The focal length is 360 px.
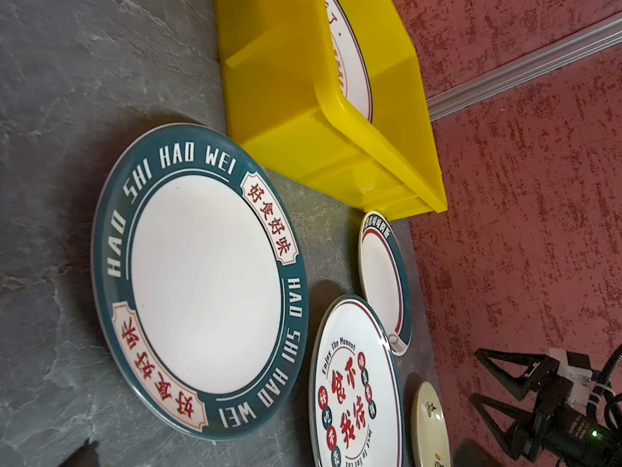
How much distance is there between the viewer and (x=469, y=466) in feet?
0.292

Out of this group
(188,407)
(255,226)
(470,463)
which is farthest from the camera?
(255,226)

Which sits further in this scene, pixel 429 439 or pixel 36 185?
pixel 429 439

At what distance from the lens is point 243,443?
0.226 m

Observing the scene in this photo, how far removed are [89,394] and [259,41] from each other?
0.240 metres

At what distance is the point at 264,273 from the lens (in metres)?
0.278

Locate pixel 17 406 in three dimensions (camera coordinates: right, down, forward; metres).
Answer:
(-0.117, 0.064, 0.128)

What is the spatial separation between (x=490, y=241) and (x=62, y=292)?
2.475ft

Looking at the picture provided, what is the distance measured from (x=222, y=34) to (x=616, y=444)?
0.537 metres

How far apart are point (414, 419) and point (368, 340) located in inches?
6.28

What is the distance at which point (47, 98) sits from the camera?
169 millimetres

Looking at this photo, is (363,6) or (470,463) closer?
(470,463)

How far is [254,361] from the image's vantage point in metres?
0.244

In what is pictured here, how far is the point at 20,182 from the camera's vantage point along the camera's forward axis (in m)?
0.149

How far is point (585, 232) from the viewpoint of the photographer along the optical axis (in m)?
0.677

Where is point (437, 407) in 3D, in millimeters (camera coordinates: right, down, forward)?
(199, 260, 579)

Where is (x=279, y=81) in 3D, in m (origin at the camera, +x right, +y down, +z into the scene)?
(-0.024, -0.101, 0.262)

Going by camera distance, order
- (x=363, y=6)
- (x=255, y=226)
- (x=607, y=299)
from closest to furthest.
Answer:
(x=255, y=226)
(x=363, y=6)
(x=607, y=299)

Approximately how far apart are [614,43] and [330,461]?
80.7cm

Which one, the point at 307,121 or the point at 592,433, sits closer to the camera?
the point at 307,121

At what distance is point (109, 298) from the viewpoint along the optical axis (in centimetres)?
15.5

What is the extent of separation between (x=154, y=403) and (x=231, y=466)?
8.6 centimetres

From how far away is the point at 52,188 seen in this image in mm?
160
